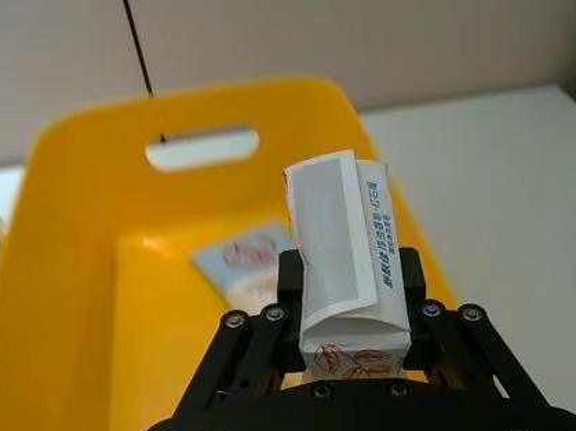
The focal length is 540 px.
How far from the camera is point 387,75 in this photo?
48.1cm

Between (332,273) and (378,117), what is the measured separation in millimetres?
378

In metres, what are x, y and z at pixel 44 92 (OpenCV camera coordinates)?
(-0.192, -0.098, 0.440)

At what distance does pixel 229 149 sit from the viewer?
1.649ft

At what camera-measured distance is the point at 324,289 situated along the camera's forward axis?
14.8 cm

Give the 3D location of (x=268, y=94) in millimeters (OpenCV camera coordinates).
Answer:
(-13, -82, 368)

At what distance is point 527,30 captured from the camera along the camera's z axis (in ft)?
1.547

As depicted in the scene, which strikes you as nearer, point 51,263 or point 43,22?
point 51,263

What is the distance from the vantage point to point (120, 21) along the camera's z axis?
0.406m

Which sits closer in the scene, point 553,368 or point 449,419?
point 449,419

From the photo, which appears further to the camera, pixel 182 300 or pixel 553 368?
pixel 182 300

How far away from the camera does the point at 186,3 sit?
40.4 cm

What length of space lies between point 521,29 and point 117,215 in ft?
1.247

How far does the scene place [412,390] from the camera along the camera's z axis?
118mm

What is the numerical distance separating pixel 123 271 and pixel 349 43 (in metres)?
0.257

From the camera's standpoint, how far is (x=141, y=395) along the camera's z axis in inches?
13.15

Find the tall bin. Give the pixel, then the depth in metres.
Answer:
[350, 134], 0.337 metres

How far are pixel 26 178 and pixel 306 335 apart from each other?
22.3 cm
